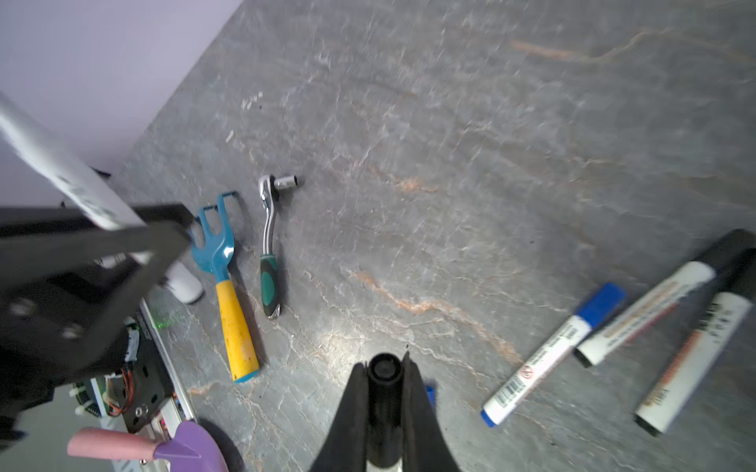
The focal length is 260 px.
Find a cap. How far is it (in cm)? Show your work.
Position in the image: (594, 310)
Edge pixels: (585, 320), (617, 286)
Apparent span = sqrt((617 - 585)**2 + (320 - 286)**2) = 47 px
Physical span ~ 3.3 cm
Distance from the camera = focal length * physical span / apparent span = 260 * 3.3 / 47 = 18.3 cm
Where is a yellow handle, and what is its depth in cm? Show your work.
Position in the image: (240, 349)
Edge pixels: (225, 281), (247, 380)
Apparent span = sqrt((247 - 225)**2 + (380 - 281)**2) = 101 px
Physical span ~ 10.2 cm
Distance from the camera = focal length * physical span / apparent span = 260 * 10.2 / 101 = 26.3 cm
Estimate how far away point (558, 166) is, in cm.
23.2
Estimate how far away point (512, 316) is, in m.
0.22
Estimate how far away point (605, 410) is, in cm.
19.2
